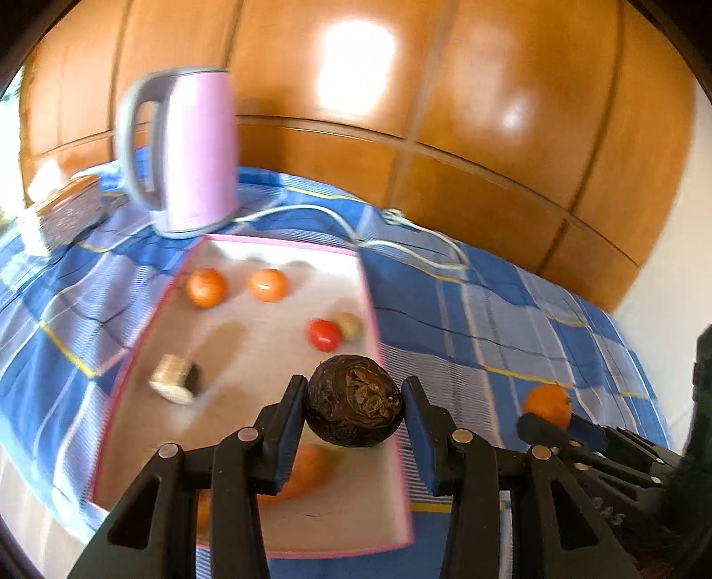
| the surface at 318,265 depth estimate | 33 centimetres |
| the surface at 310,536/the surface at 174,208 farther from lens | the surface at 174,208 |
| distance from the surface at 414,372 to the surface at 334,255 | 16 centimetres |
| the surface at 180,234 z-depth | 32 centimetres |
